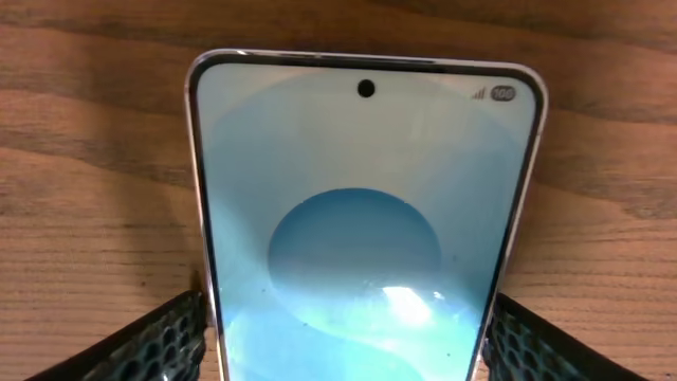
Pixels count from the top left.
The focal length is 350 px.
1. What's the lateral misalignment of the phone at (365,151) relative to the jaws?
Right by 0.6cm.
2. Is 4.2cm more than the distance from the fingertips to the bright light at (409,308)?
A: Yes B: No
A
3. In the wrist-mounted camera's picture, how far above or below the tool's aim does the phone appear?
A: up by 4.9cm B: down by 4.9cm
A
